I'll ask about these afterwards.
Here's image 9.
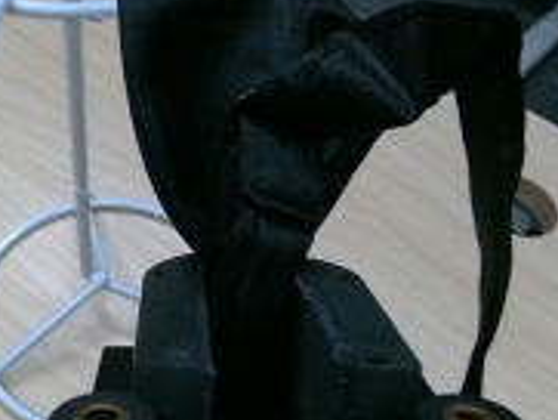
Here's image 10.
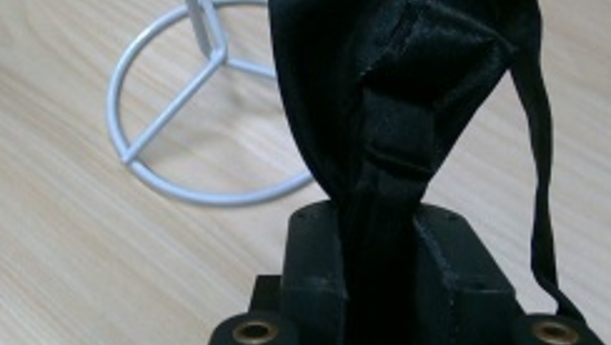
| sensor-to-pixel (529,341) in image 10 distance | 6.8cm |
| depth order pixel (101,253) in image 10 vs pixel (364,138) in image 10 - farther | pixel (101,253) in image 10 |
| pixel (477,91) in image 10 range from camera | 8.9cm |
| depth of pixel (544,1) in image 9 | 173.0cm |
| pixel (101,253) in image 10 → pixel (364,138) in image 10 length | 20.6cm |
